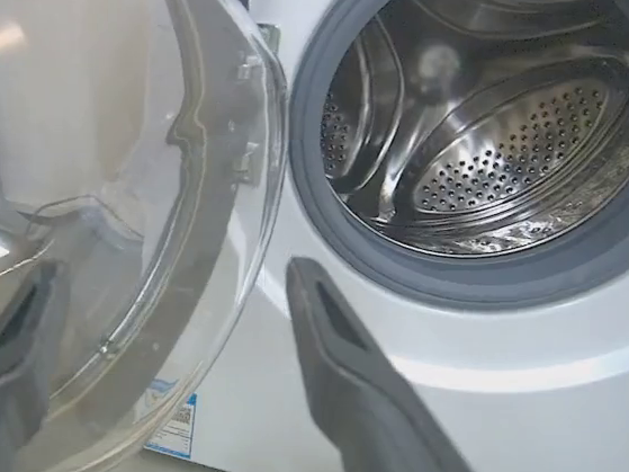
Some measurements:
Input: Does the point at (x=219, y=448) or the point at (x=464, y=36) sit farther from the camera?
Output: the point at (x=464, y=36)
Input: So how far away from us is the point at (x=302, y=197) in this picture in millimeters? Roughly is fine. Spell it out.
Output: five hundred twenty-four millimetres
Input: Which is nearer in depth, the point at (x=484, y=74) or the point at (x=186, y=435)?
Output: the point at (x=186, y=435)
Input: Which one is closer to the lens, the point at (x=476, y=14) or the point at (x=483, y=459), in this image?
Output: the point at (x=483, y=459)
